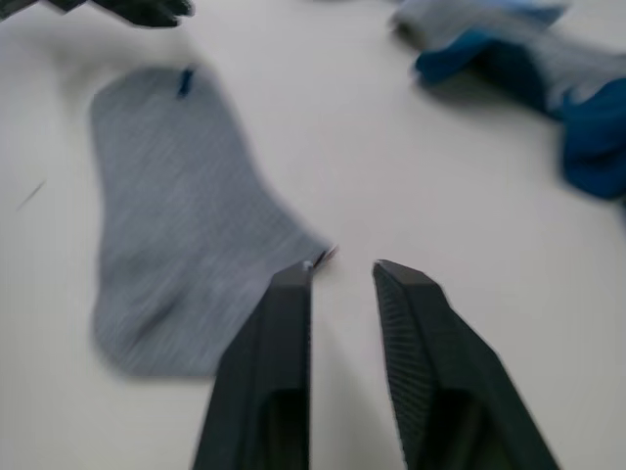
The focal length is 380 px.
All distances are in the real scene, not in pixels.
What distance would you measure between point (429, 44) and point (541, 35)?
71 millimetres

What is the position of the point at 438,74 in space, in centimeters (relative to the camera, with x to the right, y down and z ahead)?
(7.6, -9.5, 22.9)

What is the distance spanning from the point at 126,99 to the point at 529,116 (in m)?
0.24

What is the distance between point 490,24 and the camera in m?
0.25

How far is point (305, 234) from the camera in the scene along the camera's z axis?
0.17 meters

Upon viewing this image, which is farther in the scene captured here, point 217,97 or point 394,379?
point 217,97

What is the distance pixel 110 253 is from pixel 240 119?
4.09 inches

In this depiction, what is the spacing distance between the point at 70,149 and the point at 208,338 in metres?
0.15

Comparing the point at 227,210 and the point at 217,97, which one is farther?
the point at 217,97

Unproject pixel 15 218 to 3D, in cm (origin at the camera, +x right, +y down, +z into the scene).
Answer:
(-13.9, -0.7, 17.6)

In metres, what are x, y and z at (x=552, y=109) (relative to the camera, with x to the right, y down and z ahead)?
(0.140, -0.072, 0.220)

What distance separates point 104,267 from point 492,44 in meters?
0.24

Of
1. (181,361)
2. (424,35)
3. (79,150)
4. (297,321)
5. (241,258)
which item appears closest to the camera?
(297,321)

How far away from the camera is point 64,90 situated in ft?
0.80

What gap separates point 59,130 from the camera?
217 mm

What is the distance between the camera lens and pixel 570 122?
0.20m

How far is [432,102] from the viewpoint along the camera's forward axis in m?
0.23

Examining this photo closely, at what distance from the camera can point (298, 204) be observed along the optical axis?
181 mm

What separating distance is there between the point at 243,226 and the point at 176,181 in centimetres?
4.5

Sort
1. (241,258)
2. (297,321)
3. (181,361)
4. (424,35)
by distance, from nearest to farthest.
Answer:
1. (297,321)
2. (181,361)
3. (241,258)
4. (424,35)

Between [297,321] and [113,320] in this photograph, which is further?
[113,320]

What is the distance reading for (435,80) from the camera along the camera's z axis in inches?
9.17

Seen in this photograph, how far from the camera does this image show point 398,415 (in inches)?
2.98
